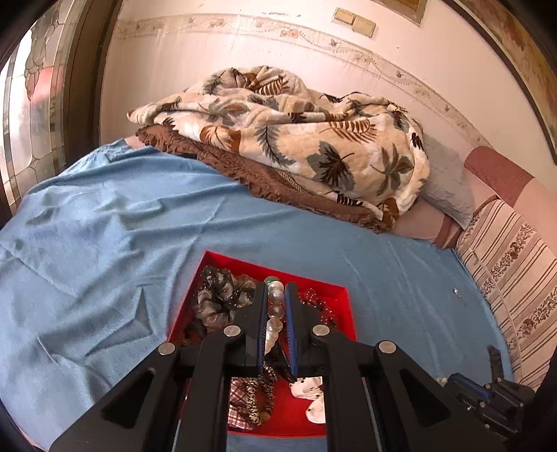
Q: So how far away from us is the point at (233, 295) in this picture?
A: The depth is 246 mm.
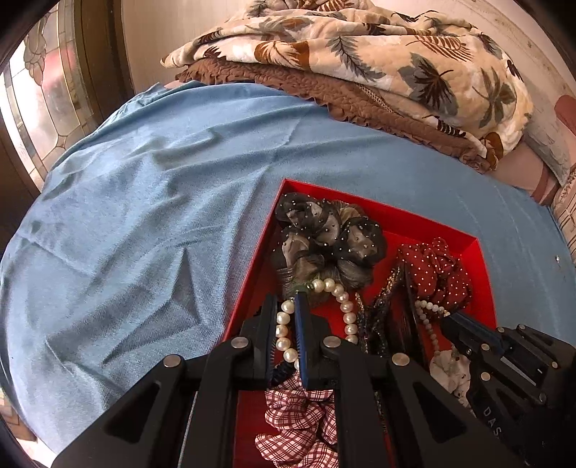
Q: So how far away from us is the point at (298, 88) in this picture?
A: The depth is 378 mm.
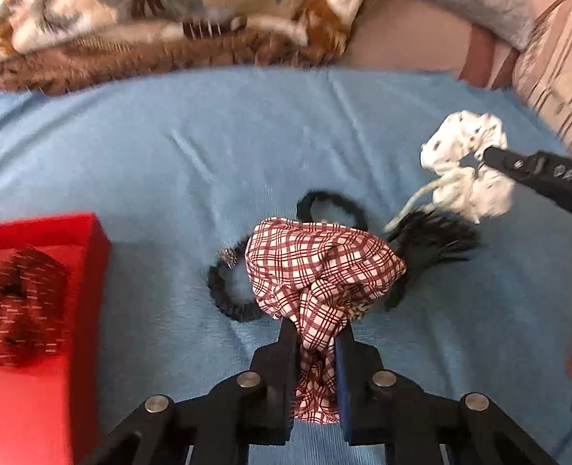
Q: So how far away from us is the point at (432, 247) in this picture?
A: The depth is 184 mm.
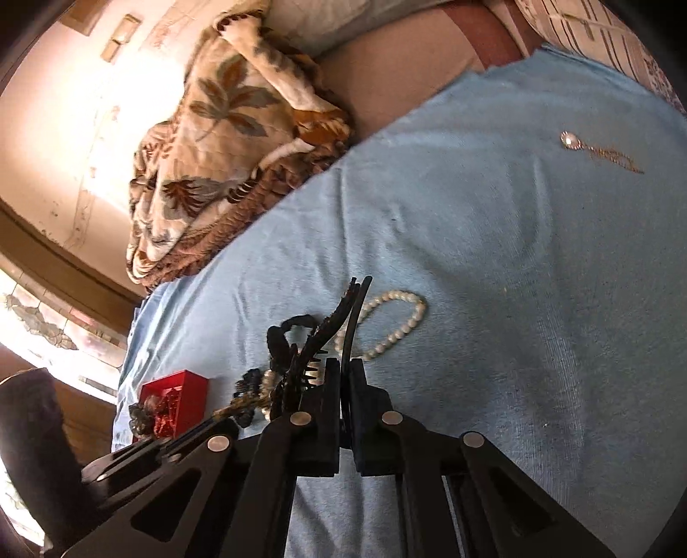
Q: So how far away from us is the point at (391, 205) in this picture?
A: The depth is 236 mm.
